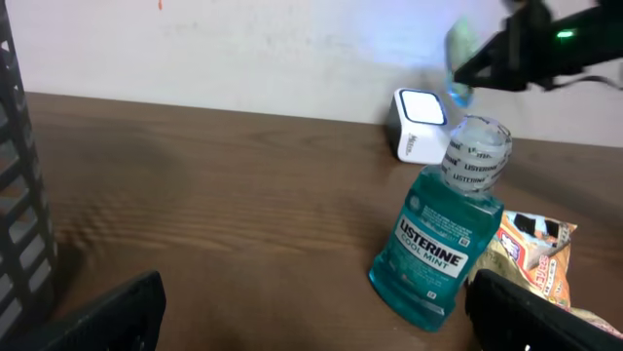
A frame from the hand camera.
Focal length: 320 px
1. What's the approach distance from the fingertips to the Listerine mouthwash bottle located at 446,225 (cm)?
11.3
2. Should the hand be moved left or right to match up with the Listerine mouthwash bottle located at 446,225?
right
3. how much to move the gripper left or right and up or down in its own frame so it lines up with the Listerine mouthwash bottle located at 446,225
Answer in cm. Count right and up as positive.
9.3, -5.6
